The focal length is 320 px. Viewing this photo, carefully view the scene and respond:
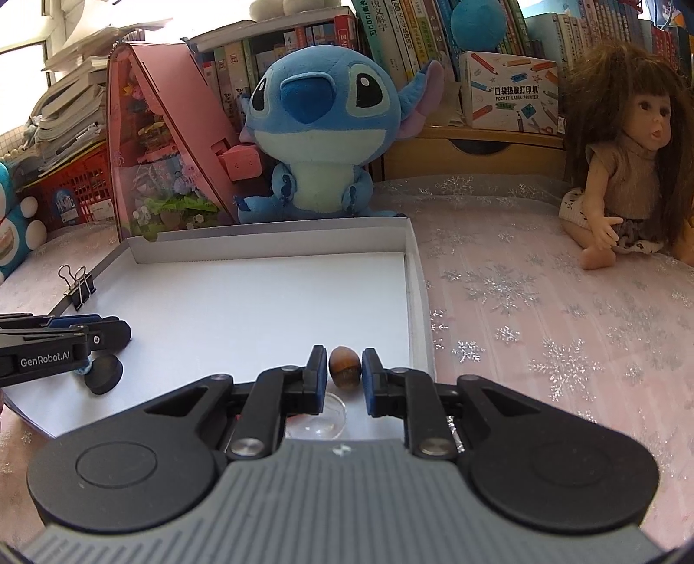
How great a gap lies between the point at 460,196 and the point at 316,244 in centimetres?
17.6

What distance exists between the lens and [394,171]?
36.5cm

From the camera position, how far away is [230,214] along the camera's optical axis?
31.5cm

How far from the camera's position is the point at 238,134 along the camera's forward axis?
365 mm

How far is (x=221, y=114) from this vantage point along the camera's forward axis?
0.340 meters

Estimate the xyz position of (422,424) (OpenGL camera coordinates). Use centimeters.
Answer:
(1.7, -3.3, -6.4)

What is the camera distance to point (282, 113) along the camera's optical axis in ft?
0.815

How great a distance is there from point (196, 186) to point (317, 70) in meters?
0.173

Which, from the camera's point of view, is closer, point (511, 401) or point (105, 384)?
point (511, 401)

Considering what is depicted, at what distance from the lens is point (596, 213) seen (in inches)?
9.07

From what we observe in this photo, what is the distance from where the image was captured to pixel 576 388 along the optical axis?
0.476 ft

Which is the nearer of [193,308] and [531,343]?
[531,343]

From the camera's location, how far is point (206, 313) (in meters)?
0.234

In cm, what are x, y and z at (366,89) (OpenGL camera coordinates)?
(2.0, 15.8, -24.2)

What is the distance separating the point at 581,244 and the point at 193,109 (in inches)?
16.87

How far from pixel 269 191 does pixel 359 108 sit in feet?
0.435

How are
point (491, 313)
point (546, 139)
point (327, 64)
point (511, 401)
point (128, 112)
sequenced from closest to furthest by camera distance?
point (511, 401) → point (491, 313) → point (327, 64) → point (128, 112) → point (546, 139)

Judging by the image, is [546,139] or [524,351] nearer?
[524,351]

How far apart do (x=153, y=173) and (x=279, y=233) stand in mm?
181

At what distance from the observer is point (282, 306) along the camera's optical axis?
234 millimetres

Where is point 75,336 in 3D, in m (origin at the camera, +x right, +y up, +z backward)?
(-0.153, -0.034, -0.135)

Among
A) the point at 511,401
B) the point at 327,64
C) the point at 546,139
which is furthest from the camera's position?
the point at 546,139

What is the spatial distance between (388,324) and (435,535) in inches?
6.90
